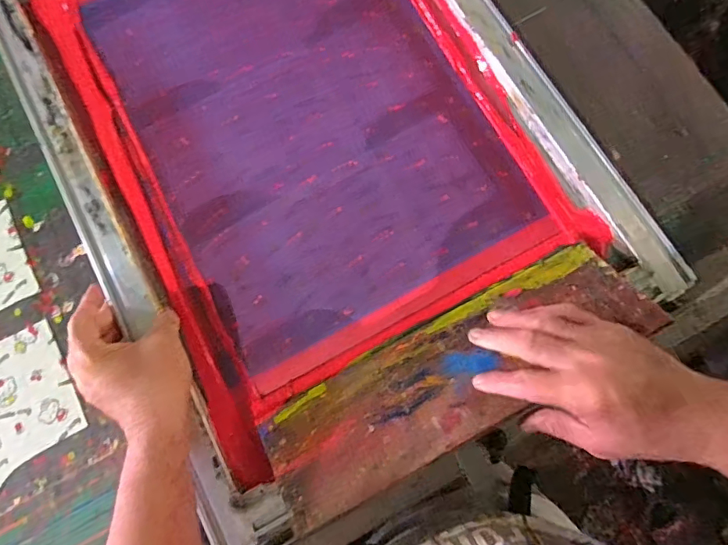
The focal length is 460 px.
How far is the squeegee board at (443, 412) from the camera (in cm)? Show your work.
Edges: (276, 479), (626, 281)
True span ~ 37.6 cm
Span in pixels = sqrt((626 - 276)**2 + (479 - 281)**2) = 402 px
Distance = focal length * true span / span in pixels = 460 * 37.6 / 402 = 43.0 cm
